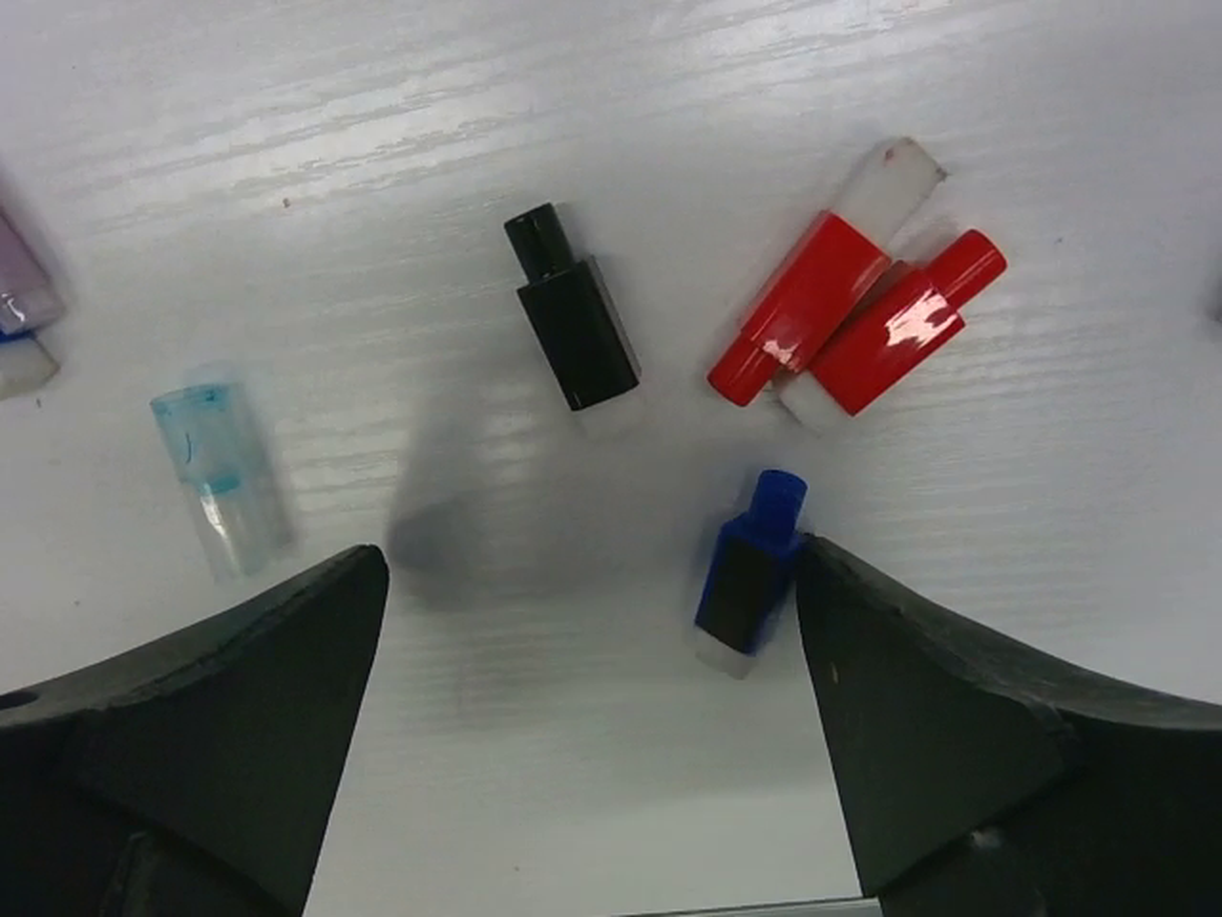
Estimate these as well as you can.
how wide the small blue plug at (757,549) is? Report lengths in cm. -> I'd say 1.4 centimetres.
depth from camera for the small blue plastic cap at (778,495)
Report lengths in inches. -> The camera is 5.4 inches from the small blue plastic cap at (778,495).
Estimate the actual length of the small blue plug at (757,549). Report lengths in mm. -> 41 millimetres or so.
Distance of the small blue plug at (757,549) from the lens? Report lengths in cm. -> 13.4 centimetres from the camera.
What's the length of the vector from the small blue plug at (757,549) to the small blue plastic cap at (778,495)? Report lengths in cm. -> About 1.1 centimetres, straight-line.
